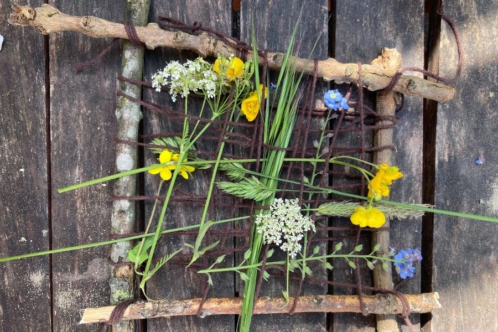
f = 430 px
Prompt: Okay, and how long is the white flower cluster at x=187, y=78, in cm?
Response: 5.1 centimetres

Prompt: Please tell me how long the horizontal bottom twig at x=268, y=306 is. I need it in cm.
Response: 29.5 centimetres

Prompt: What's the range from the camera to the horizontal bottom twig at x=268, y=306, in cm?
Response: 35.9 centimetres

